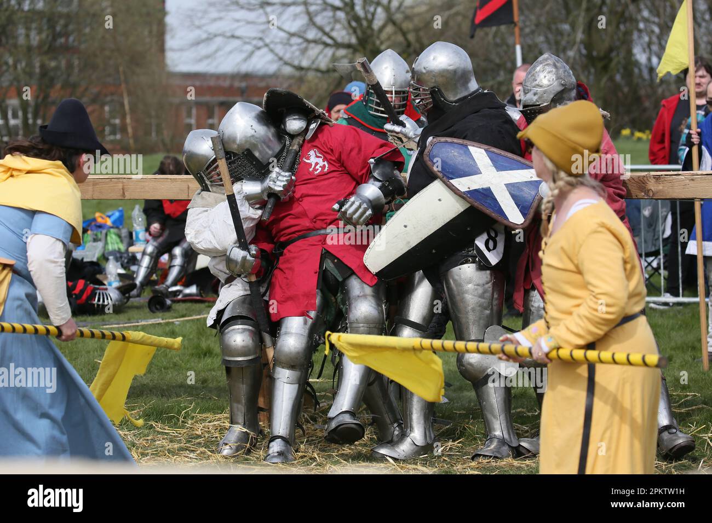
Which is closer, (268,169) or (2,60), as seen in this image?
(268,169)

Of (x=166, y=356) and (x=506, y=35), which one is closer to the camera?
(x=166, y=356)

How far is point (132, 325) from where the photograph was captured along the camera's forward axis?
834cm

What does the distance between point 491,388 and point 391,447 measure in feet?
1.91

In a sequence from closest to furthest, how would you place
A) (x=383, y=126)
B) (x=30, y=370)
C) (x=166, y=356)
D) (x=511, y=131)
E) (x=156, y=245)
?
(x=30, y=370) < (x=511, y=131) < (x=383, y=126) < (x=166, y=356) < (x=156, y=245)

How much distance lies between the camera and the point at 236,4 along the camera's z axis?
22219mm

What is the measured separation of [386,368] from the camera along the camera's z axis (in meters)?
3.57

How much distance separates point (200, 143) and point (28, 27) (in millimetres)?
19816

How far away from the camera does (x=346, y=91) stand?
7.21 meters

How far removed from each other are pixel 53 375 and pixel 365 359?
4.38 feet

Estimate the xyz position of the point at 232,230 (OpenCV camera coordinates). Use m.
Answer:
(-0.64, -0.16, 4.65)

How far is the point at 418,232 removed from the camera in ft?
14.5

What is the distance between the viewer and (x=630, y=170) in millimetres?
10391

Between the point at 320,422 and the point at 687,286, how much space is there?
5686 mm

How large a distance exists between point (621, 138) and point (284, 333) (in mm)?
17917

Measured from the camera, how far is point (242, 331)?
460 centimetres

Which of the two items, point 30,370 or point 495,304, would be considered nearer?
point 30,370

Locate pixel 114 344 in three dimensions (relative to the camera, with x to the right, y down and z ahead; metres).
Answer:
(-1.18, 0.40, 4.39)

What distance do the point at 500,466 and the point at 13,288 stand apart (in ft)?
7.77

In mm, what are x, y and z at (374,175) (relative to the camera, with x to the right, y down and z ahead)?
(97, -441, 4645)

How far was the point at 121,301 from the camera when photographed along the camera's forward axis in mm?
9500

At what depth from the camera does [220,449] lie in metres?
4.64

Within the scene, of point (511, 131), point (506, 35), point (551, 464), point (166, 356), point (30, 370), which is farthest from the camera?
point (506, 35)
